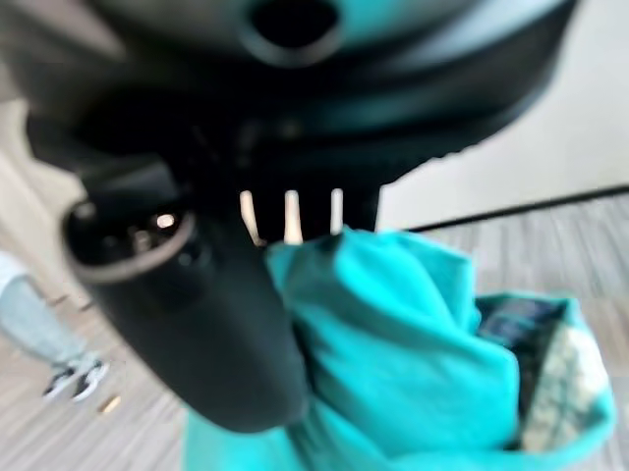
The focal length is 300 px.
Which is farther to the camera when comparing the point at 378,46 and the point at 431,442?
the point at 431,442

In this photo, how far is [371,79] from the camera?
49 mm

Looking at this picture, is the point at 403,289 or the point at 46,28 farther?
the point at 403,289

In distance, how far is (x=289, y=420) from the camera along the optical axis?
0.084 meters

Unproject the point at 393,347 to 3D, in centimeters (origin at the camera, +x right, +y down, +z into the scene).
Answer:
(2.4, 3.0, 8.8)

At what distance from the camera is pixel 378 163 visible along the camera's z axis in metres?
0.063

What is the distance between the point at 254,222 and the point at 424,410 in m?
0.093

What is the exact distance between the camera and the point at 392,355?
8.8cm

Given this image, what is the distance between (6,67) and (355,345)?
0.096 m

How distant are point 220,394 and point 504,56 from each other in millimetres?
87

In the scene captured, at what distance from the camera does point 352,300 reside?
0.088 meters

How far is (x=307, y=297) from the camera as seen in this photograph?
0.306 ft

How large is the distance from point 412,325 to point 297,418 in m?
0.043

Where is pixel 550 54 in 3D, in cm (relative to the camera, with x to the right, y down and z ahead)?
(4.0, -3.2, 4.9)

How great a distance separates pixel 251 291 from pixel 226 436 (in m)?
0.071

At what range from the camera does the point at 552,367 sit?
0.095 m

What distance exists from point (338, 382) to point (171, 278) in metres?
0.059

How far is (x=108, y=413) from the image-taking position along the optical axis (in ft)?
3.335

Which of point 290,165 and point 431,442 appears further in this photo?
point 431,442

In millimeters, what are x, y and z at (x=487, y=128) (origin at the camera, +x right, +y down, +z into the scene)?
(33, -22, 57)

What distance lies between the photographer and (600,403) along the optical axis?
87 mm
